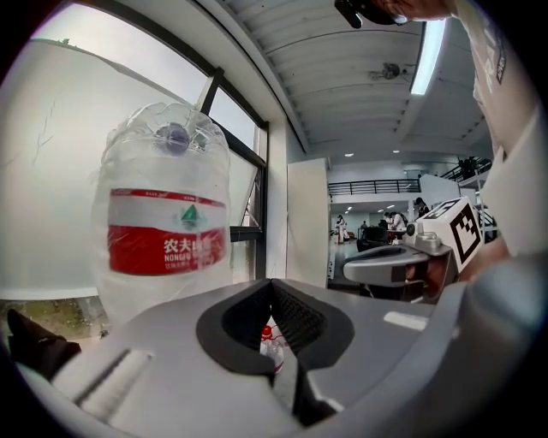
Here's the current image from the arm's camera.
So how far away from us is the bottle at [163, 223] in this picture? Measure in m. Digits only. 0.119
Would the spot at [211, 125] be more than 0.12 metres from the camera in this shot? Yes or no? yes
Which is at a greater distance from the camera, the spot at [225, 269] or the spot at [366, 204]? spot at [366, 204]
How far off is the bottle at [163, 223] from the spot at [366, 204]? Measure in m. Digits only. 7.692
